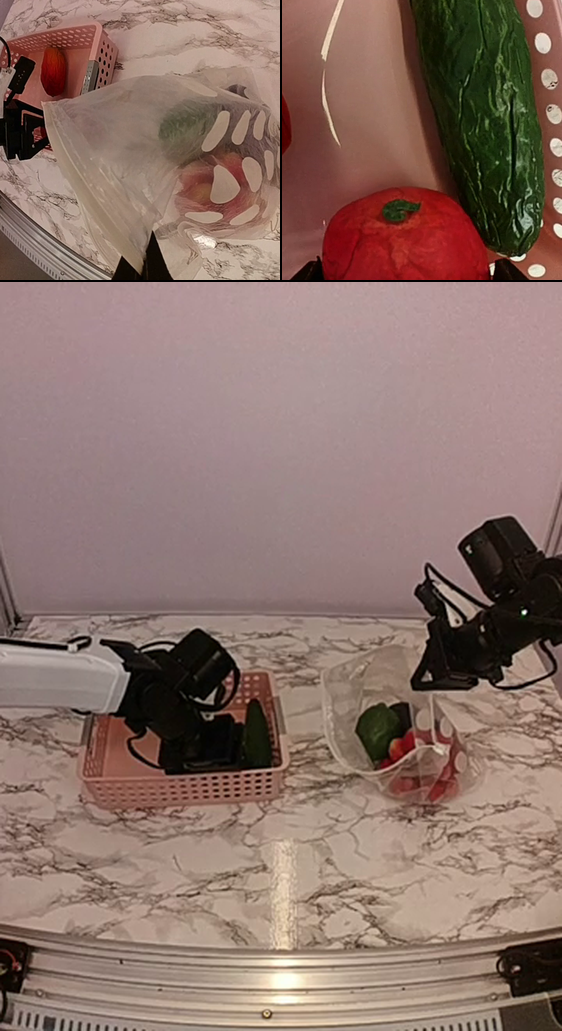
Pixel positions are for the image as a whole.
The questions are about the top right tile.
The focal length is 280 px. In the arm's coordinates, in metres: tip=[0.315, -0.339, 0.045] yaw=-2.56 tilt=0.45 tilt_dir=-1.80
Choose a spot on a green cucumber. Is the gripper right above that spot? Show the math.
Green cucumber: at (475, 91)
Where the gripper would land: (408, 275)
Offset right in the image ≈ 0.025 m
Offset up in the image ≈ 0.065 m
Image right, in the arm's axes = (cos(yaw), sin(yaw)) = (cos(-2.56), sin(-2.56)) = (-0.836, -0.549)
Image up, in the arm's axes = (-sin(yaw), cos(yaw)) = (0.549, -0.836)
Move = offset right × image right + offset up × image up = 0.025 × (-0.836, -0.549) + 0.065 × (0.549, -0.836) = (0.015, -0.068) m
New position = tip + move = (0.315, -0.339) + (0.015, -0.068) = (0.330, -0.407) m
Length of the move = √(0.015² + (-0.068)²) = 0.070 m
Lined up (within 0.02 m)? 0.070 ≥ 0.02, so no
